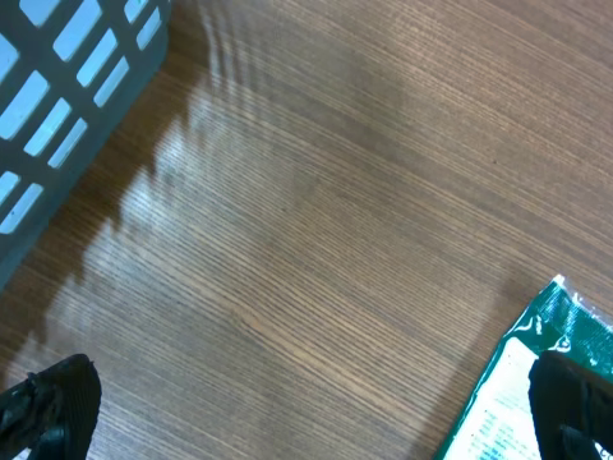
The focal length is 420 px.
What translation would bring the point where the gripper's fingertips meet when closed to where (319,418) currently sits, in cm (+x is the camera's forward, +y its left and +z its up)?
(14.0, -0.7, -7.3)

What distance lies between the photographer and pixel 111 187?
0.248 meters

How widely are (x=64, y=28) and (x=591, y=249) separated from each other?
310 millimetres

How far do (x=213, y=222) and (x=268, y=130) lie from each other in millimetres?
67

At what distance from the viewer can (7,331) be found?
0.230 metres

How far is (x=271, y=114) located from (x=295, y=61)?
4.0cm

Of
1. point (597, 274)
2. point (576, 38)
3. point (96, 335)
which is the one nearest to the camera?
point (96, 335)

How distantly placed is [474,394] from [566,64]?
235 mm

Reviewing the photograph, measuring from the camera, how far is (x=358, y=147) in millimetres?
264

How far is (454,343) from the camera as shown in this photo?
248 mm

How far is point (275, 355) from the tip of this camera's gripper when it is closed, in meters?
0.150

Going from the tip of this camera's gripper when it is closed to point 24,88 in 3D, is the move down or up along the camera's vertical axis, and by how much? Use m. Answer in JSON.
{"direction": "up", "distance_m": 0.085}

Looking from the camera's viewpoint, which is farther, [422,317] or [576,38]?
[576,38]

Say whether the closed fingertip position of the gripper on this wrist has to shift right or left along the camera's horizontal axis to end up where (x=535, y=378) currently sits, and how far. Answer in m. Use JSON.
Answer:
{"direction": "right", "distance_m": 0.050}

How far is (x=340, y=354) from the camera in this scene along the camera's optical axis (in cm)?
24.2

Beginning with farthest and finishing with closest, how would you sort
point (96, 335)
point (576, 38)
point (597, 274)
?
point (576, 38), point (597, 274), point (96, 335)

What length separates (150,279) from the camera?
0.790 feet

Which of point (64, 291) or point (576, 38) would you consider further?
point (576, 38)

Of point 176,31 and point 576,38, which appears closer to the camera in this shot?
point 176,31

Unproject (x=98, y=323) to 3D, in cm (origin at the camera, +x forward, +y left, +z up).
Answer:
(23.4, 11.7, -5.3)

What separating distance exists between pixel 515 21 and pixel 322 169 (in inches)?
7.09

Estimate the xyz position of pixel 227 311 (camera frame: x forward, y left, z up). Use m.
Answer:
(0.241, 0.045, -0.047)

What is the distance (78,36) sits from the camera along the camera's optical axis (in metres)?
0.163

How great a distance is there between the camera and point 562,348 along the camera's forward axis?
24.5 cm

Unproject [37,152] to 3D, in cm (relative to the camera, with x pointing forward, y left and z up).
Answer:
(17.8, 11.5, 3.3)

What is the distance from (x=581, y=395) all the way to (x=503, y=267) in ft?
0.647

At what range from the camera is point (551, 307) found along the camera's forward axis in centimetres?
24.5
